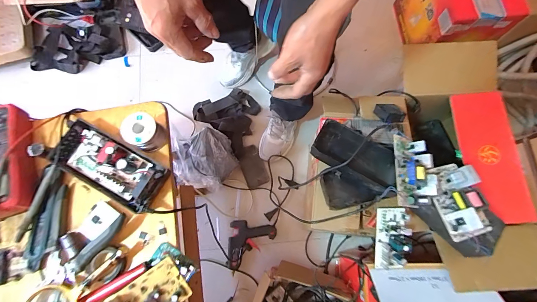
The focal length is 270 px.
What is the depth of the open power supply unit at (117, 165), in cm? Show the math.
Endpoints: (61, 137), (157, 193)
Physical size ≈ 17.7 cm
Apparent size = √((157 - 61)² + (193 - 137)²) = 111 px
Distance = focal length · physical size / apparent size = 270 · 17.7 / 111 = 43.1 cm
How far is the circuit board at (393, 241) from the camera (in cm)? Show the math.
Endpoints: (394, 207), (392, 268)
Physical size ≈ 14.6 cm
Apparent size = √((394 - 392)² + (268 - 207)²) = 61 px
Distance = focal length · physical size / apparent size = 270 · 14.6 / 61 = 64.6 cm
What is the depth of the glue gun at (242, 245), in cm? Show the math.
Endpoints: (235, 220), (235, 270)
Physical size ≈ 17.2 cm
Apparent size = 270 - 220 = 50 px
Distance = focal length · physical size / apparent size = 270 · 17.2 / 50 = 92.9 cm
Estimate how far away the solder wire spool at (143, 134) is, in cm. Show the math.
Endpoints: (119, 133), (166, 133)
Physical size ≈ 7.7 cm
Apparent size = 166 - 119 = 47 px
Distance = focal length · physical size / apparent size = 270 · 7.7 / 47 = 44.2 cm
